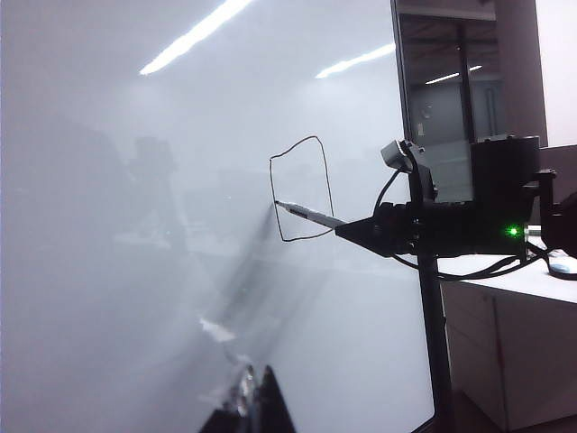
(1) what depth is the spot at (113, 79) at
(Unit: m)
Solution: That's 0.413 m.
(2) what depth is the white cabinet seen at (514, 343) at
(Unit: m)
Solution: Estimated at 1.557 m.
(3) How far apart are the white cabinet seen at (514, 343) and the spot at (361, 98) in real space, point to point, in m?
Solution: They're about 1.342 m apart.
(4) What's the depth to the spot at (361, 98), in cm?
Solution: Roughly 64.0 cm from the viewpoint.
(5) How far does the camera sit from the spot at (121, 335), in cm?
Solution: Roughly 43.2 cm.
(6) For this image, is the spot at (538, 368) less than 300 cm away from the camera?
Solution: Yep
